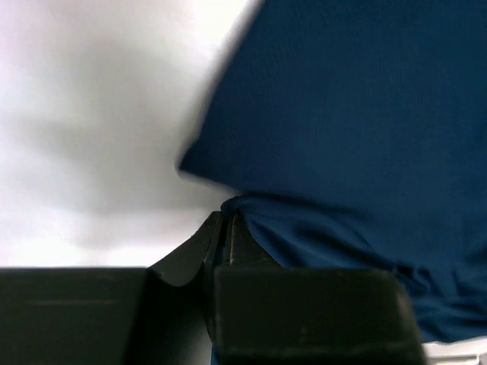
how far the fabric at [345, 123] from gripper fingers
Answer in m. Reply in plain English. Estimated at 0.072 metres.
